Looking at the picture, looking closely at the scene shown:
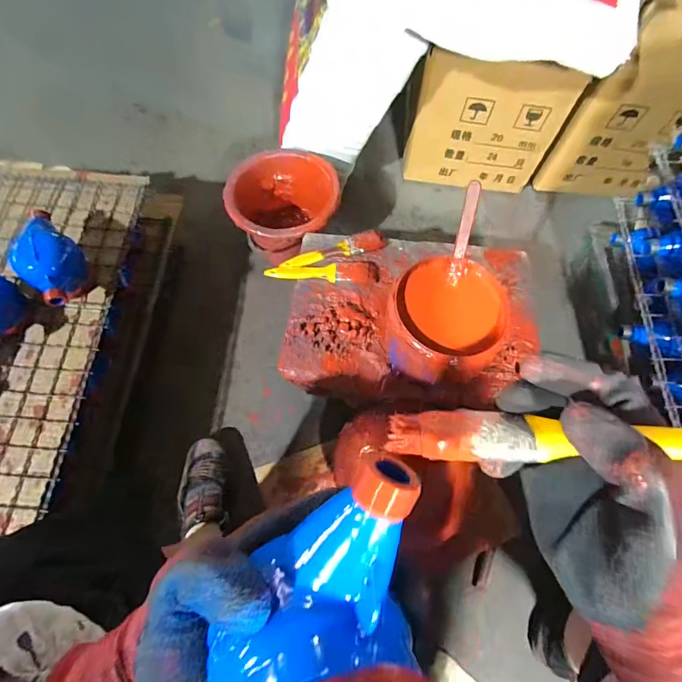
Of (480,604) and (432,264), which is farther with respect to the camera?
(480,604)

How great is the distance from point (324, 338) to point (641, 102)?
2.471 feet

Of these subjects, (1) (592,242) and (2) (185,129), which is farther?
(2) (185,129)

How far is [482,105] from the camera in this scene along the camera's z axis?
30.07 inches

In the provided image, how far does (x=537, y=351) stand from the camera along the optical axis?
588mm

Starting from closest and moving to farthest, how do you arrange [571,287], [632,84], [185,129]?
[632,84], [571,287], [185,129]

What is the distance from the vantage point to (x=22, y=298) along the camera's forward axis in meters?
0.557

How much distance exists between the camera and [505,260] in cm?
65.5

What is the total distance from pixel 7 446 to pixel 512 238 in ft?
3.251

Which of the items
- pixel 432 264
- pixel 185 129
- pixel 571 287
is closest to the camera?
pixel 432 264

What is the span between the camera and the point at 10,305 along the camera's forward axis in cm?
53.8

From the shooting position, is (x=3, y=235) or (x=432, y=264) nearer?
(x=432, y=264)

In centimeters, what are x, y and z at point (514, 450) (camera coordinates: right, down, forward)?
(7.9, 5.0, 17.8)

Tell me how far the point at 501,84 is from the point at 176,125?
2.588ft

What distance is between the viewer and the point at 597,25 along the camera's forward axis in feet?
1.750

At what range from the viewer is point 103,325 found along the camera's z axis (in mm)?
574

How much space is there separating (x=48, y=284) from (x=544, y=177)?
1.012 meters

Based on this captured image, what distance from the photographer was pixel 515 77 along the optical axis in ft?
2.338

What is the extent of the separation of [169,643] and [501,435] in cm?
17.1

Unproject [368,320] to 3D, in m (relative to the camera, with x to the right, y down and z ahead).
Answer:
(0.042, -0.031, 0.590)

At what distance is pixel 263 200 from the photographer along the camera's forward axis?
82.3cm

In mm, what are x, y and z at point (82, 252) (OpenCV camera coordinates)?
(-401, -137, 605)

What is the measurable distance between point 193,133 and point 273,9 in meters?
0.447
